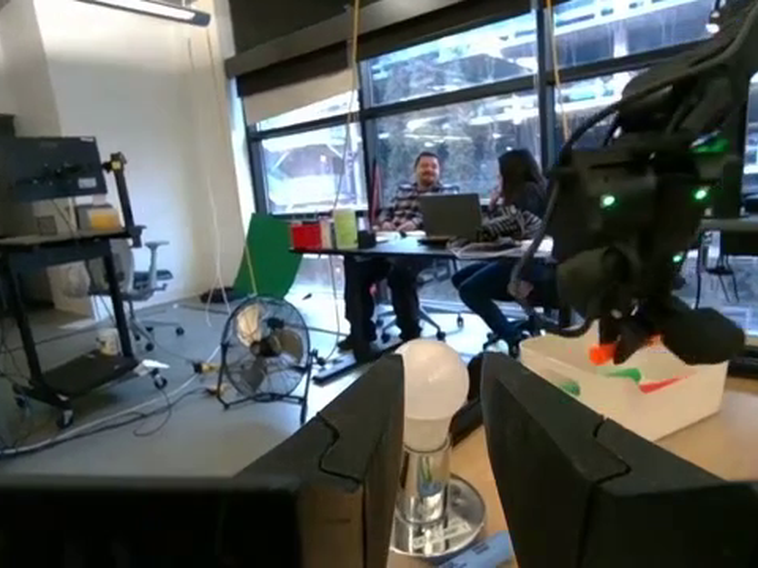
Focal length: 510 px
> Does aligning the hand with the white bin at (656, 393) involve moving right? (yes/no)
Yes.
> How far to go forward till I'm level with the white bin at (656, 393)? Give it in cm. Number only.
31.1
